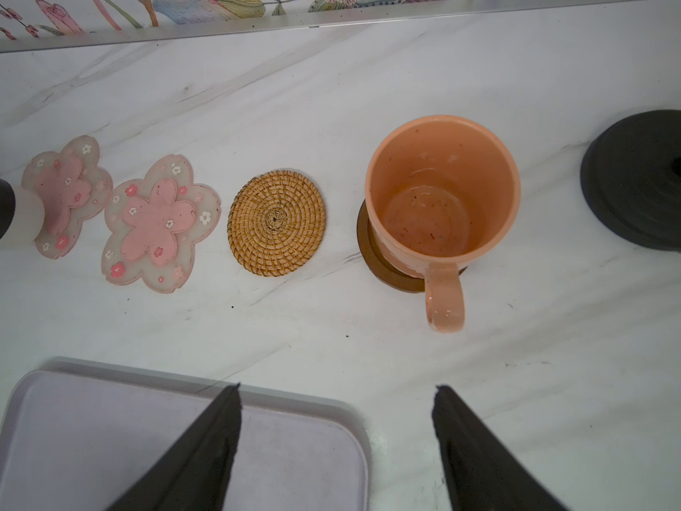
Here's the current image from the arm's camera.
Tell me how far it is between pixel (511,315) and pixel (142,473).
(A) 18.9cm
(B) 35.8cm
B
For the log: distance between pixel (47,170) and pixel (454,216)?
(A) 51.4cm
(B) 24.4cm
A
Find the depth of pixel (390,492).
(A) 5.4cm
(B) 11.3cm
(C) 23.4cm
C
